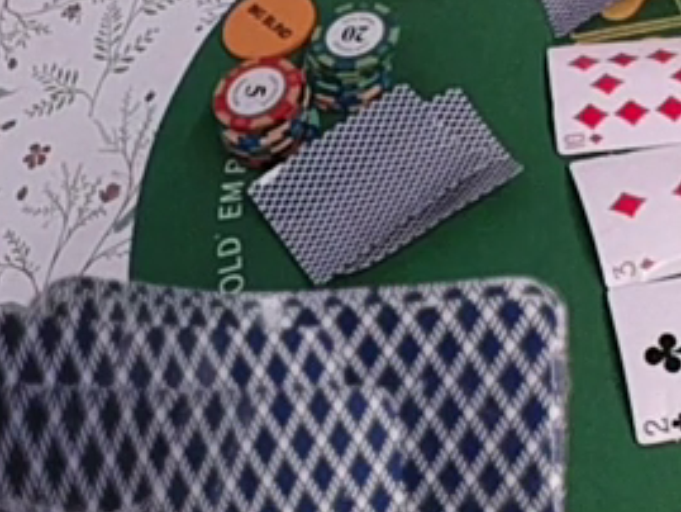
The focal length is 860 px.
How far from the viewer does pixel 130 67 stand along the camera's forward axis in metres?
0.447

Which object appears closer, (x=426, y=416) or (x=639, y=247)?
(x=426, y=416)

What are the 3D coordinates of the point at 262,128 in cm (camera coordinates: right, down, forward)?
(-3.3, -5.4, 35.9)

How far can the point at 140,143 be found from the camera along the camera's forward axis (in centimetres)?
41.7

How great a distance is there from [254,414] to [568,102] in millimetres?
313

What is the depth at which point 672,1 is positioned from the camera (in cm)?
37.0

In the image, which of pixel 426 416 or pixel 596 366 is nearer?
pixel 426 416

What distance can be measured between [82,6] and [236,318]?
46.8 cm

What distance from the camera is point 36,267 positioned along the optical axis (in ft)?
1.300

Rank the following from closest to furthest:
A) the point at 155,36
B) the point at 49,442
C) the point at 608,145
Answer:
the point at 49,442 → the point at 608,145 → the point at 155,36

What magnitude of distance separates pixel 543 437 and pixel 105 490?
0.040 m

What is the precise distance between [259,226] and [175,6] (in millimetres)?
166

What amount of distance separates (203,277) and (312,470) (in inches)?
11.80

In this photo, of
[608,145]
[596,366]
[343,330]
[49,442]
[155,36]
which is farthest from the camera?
[155,36]

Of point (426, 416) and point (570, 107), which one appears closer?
point (426, 416)

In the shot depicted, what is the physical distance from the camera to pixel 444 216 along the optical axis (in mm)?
339

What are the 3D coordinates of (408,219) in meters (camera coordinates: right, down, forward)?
(0.027, -0.015, 0.343)

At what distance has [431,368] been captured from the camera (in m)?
0.080

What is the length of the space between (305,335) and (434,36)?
0.345 metres

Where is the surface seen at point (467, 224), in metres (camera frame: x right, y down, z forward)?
(0.051, -0.013, 0.342)

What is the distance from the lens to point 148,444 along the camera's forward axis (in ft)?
0.196

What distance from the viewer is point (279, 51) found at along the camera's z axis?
412 millimetres

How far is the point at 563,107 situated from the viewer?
35.2cm
